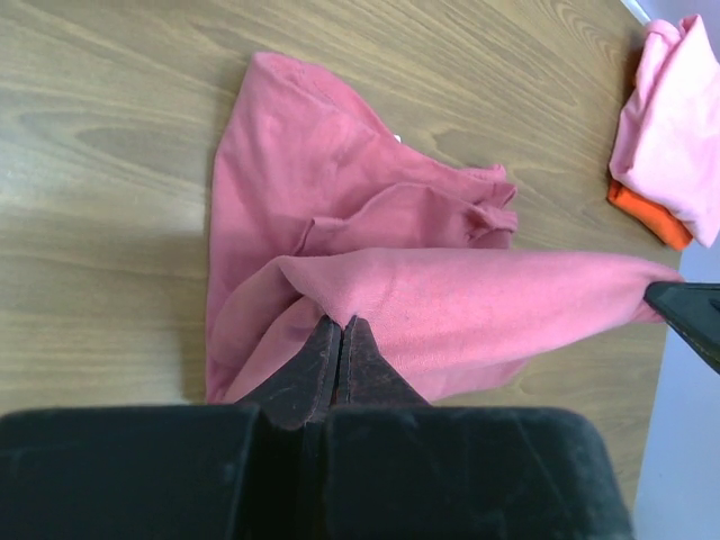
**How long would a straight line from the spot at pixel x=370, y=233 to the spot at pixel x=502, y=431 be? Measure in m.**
I'd say 0.279 m.

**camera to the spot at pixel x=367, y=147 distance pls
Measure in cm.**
It's about 30.2 cm away.

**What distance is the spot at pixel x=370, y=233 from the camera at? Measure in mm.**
The spot at pixel x=370, y=233 sits about 309 mm away.

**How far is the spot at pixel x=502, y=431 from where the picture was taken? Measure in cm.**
Estimated at 3.3 cm.

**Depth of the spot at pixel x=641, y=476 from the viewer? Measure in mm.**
705 mm, roughly.

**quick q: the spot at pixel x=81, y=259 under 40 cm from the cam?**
yes

